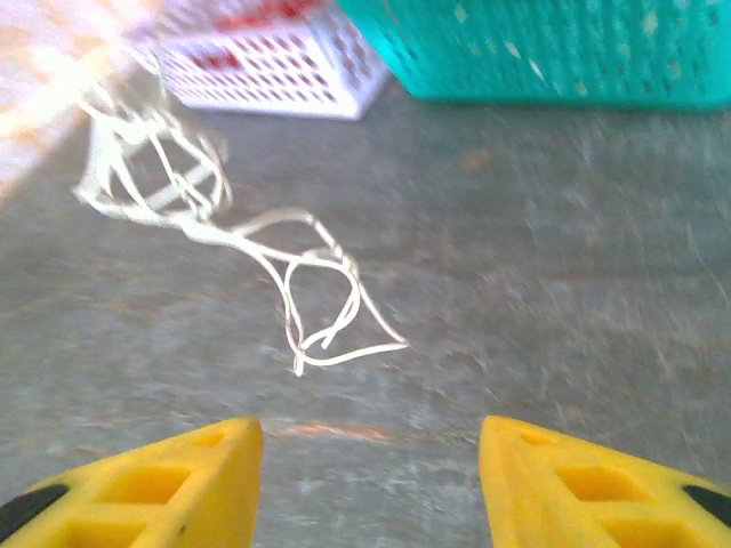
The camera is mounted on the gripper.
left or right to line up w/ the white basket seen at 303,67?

left

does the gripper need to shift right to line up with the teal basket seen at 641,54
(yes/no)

yes

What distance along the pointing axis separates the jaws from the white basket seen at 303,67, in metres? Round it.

0.27 m

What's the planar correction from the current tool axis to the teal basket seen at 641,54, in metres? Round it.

right: 0.12 m, up: 0.07 m

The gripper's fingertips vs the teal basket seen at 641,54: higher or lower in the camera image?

lower

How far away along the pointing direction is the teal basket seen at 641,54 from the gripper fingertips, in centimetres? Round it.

16 cm

